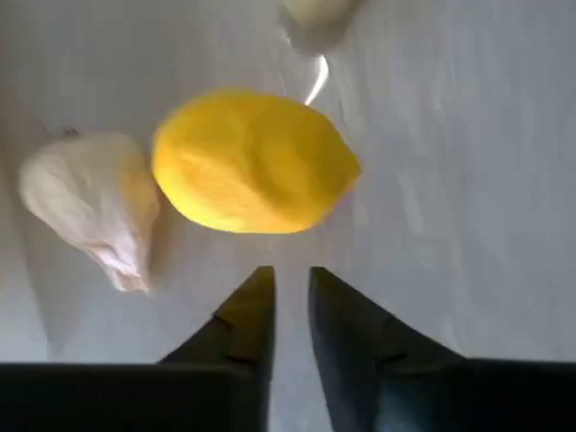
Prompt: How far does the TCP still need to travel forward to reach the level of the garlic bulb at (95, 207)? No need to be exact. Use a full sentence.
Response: To be level with the garlic bulb at (95, 207), the gripper must still advance 3 centimetres.

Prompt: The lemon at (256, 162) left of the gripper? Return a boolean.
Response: true

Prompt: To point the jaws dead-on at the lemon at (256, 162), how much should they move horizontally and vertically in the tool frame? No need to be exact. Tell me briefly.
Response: The gripper should go 1 centimetre left and 3 centimetres up.

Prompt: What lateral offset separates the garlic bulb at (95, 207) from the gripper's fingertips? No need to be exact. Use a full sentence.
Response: With respect to the gripper tips, the lateral displacement of the garlic bulb at (95, 207) is 7 centimetres left.

